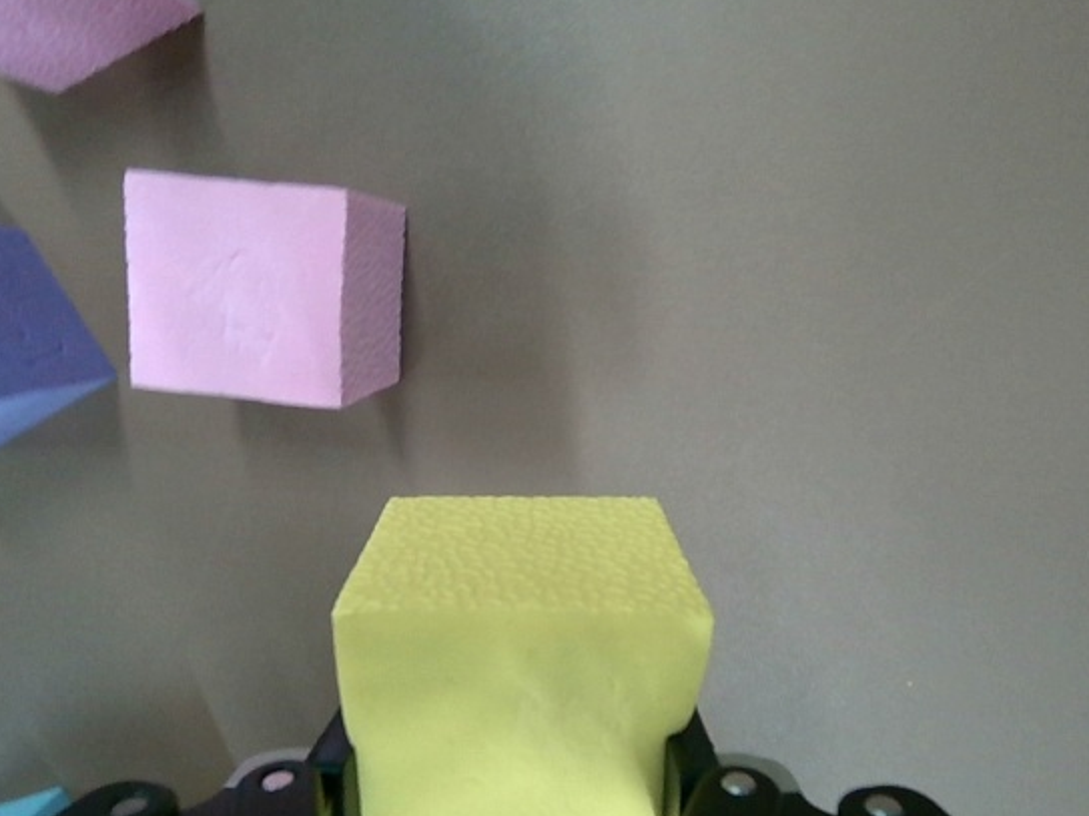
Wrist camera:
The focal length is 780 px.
**Question:** Suppose a robot labels objects in order along a horizontal pass, and the pink block located at <261, 289> gets a later label than the yellow block located at <520, 660>. Did it start at the right or left?
**Answer:** right

**Question:** From the camera's view, which side of the yellow block located at <520, 660> should you push, left or right, to slide it toward the pink block located at <261, 289>?
**Answer:** right

**Question:** When rendering a z-buffer whose values increase with distance from the camera, which has the larger value, the yellow block located at <520, 660> or the pink block located at <261, 289>?
**Answer:** the pink block

**Question:** With pixel rows counted downward from the top edge, which has the smaller row number, the pink block located at <261, 289> or the yellow block located at <520, 660>?
**Answer:** the pink block

